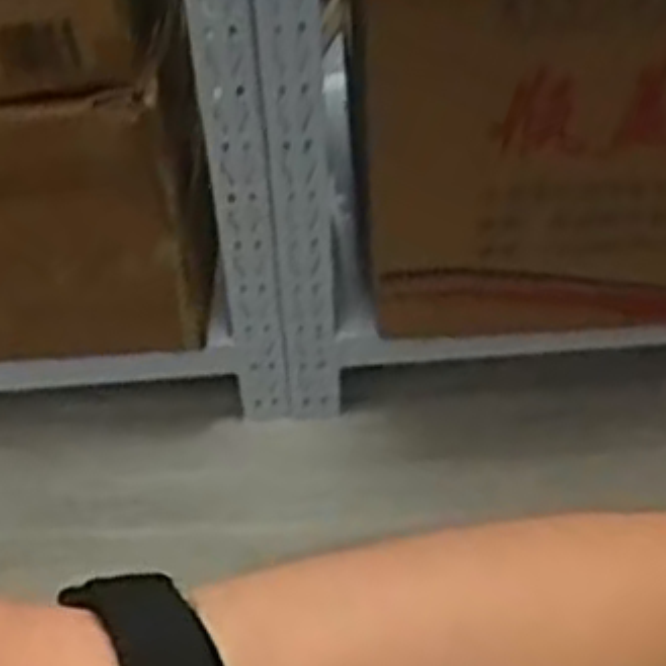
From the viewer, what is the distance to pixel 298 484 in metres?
1.245

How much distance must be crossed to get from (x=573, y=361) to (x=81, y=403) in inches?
19.68

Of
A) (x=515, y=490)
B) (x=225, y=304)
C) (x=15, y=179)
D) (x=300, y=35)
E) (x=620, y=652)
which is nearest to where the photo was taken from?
(x=620, y=652)

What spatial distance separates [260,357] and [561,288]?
0.969 ft

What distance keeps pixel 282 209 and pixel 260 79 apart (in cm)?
15.1

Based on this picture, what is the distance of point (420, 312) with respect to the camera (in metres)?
1.189

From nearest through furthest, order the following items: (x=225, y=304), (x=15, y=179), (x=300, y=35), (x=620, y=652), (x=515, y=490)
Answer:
(x=620, y=652), (x=300, y=35), (x=15, y=179), (x=225, y=304), (x=515, y=490)

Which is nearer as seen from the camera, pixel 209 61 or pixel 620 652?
pixel 620 652

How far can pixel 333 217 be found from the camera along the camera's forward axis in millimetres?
1101

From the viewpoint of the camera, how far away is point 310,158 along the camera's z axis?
1037 millimetres

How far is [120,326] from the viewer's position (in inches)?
46.62

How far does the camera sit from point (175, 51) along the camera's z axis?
94.2 centimetres

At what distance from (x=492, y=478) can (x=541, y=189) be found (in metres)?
0.365

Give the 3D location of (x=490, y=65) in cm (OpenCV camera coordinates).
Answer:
(11.8, -20.0, 93.2)

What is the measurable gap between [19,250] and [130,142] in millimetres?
193

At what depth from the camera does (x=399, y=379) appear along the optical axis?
1272mm

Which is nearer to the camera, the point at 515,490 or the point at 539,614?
the point at 539,614

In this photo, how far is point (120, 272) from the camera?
3.662 ft

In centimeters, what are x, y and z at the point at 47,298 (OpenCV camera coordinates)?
(-26.6, -3.1, 114.1)

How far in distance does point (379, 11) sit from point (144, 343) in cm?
42.8

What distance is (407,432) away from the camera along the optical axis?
130.3cm

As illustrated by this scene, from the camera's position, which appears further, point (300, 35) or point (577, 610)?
point (300, 35)

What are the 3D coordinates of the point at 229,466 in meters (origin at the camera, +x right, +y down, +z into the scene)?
(-0.102, 0.131, 1.232)
